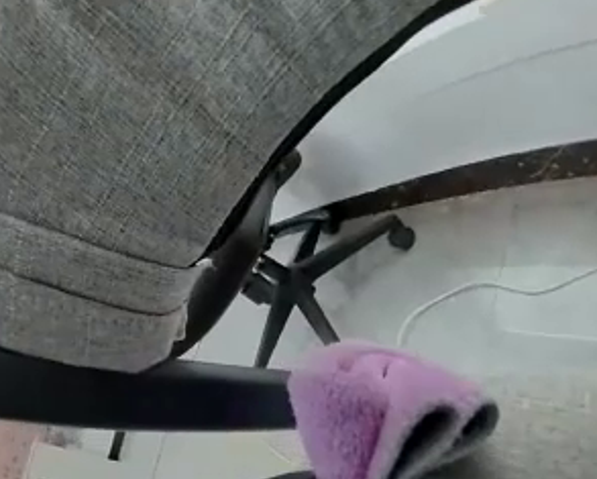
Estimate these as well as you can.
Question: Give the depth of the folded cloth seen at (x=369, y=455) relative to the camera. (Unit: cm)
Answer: 7.5 cm.

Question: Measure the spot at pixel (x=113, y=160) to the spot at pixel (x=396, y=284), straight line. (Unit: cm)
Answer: 75.5 cm.

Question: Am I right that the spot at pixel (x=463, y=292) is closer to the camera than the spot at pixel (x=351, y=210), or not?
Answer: Yes.

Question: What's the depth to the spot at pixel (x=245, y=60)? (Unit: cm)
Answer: 9.2 cm.

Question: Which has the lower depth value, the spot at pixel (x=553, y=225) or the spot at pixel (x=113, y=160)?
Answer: The spot at pixel (x=113, y=160).

